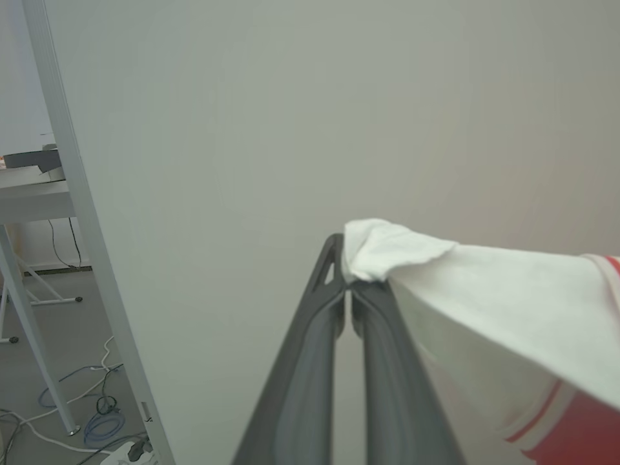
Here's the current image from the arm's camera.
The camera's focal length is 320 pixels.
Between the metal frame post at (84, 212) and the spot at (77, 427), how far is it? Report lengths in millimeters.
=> Estimated: 1030 millimeters.
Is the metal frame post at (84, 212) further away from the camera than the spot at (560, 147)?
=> Yes
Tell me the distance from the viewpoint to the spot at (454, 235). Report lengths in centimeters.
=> Roughly 31.5 centimeters.
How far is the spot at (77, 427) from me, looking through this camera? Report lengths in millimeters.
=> Depth: 1018 millimeters.
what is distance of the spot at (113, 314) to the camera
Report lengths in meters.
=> Estimated at 0.400 meters.
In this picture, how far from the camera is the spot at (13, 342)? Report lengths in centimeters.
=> 159.3 centimeters from the camera.
